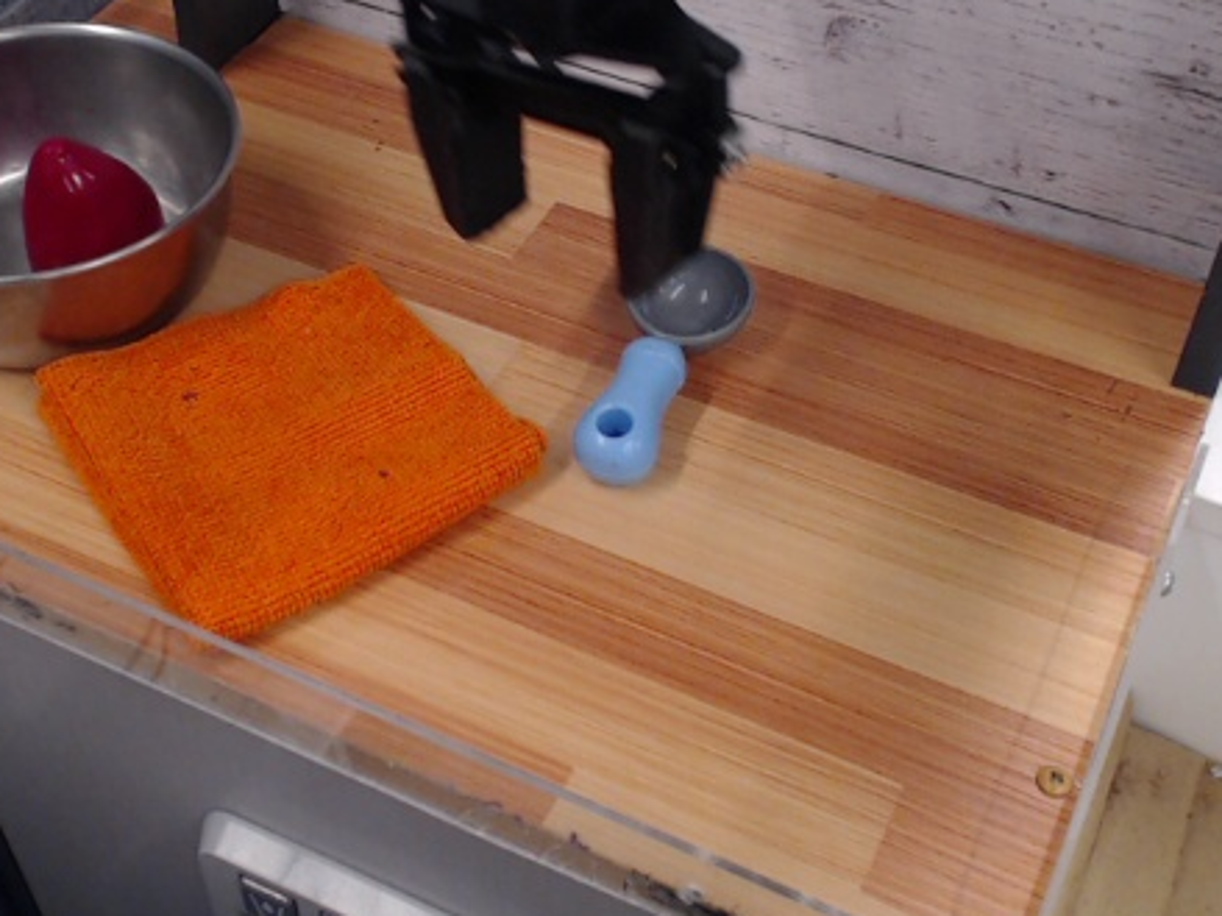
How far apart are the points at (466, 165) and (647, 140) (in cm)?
7.1
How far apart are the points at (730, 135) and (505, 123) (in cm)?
8.0
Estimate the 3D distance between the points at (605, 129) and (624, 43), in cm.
2.0
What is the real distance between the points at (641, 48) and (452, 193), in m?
0.079
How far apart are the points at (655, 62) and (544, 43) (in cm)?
2.9
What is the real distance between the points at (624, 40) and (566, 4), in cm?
1.5
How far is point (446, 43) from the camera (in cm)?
42.1
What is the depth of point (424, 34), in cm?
42.4
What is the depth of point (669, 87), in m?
0.386
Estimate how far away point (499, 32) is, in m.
0.395
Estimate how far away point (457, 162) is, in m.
0.433
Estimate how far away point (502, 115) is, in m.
0.441
